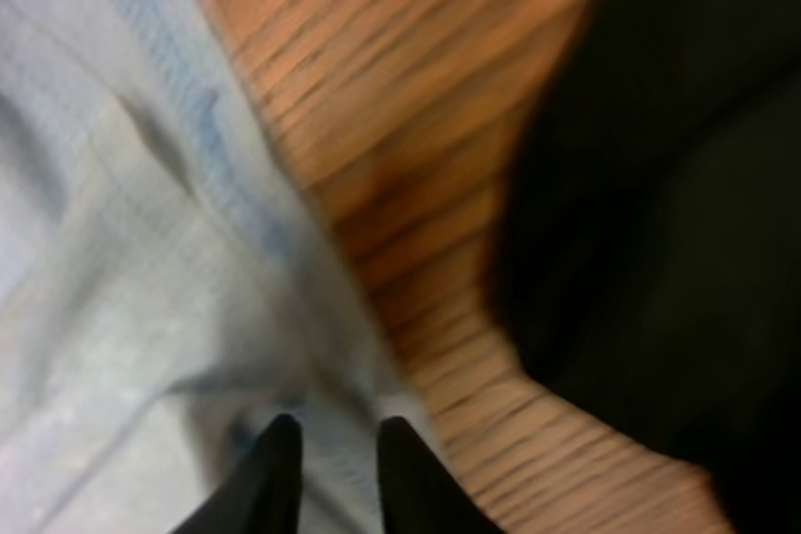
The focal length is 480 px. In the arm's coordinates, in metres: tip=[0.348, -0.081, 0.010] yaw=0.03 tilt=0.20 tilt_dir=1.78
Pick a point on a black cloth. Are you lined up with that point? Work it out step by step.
Black cloth: pixel (671, 223)
Going straight down, the gripper lands at: (341, 396)
Gap right in the picture: about 0.062 m
Gap up in the picture: about 0.043 m
Picture right, in the arm's axes = (cos(yaw), sin(yaw)) = (cos(0.03), sin(0.03)) = (1.000, 0.030)
Picture up, in the arm's axes = (-sin(yaw), cos(yaw)) = (-0.030, 1.000)
Move = gap right * picture right + gap up * picture up = 0.062 * (1.000, 0.030) + 0.043 * (-0.030, 1.000) = (0.061, 0.045) m
New position = tip + move = (0.348, -0.081) + (0.061, 0.045) = (0.409, -0.036) m
Length of the move = sqrt(0.061^2 + 0.045^2) = 0.076 m
Lined up (within 0.02 m)? 0.076 >= 0.02, so no
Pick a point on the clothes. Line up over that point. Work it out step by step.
Clothes: pixel (45, 267)
Going straight down, the gripper lands at: (341, 396)
Gap right in the picture: about -0.068 m
Gap up in the picture: about 0.029 m
Picture right, in the arm's axes = (cos(yaw), sin(yaw)) = (cos(0.03), sin(0.03)) = (1.000, 0.030)
Picture up, in the arm's axes = (-sin(yaw), cos(yaw)) = (-0.030, 1.000)
Move = gap right * picture right + gap up * picture up = -0.068 * (1.000, 0.030) + 0.029 * (-0.030, 1.000) = (-0.069, 0.027) m
New position = tip + move = (0.348, -0.081) + (-0.069, 0.027) = (0.279, -0.054) m
Length of the move = sqrt((-0.069)^2 + 0.027^2) = 0.074 m
Lined up to begin with (within 0.02 m)? 0.074 >= 0.02, so no
